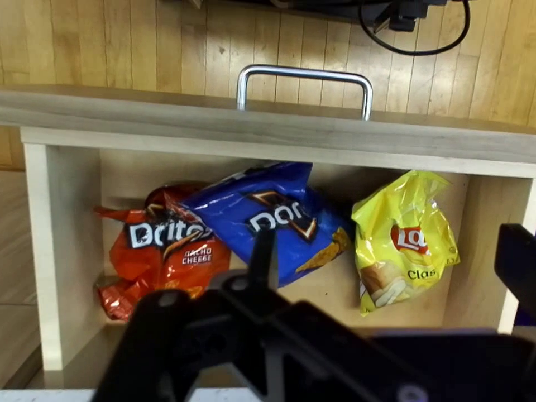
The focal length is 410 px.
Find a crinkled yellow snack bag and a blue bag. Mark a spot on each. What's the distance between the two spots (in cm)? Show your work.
Crinkled yellow snack bag: at (405, 244), depth: about 33.5 cm
Blue bag: at (263, 197), depth: about 31.0 cm
Offset across the image: about 11.9 cm
Depth offset = 33.5 - 31.0 = 2.5 cm
Total distance = sqrt(offset across the image^2 + depth offset^2) = sqrt(11.9^2 + 2.5^2) = 12.2 cm
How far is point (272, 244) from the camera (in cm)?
14.1
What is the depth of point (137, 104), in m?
0.247
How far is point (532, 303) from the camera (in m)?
0.135
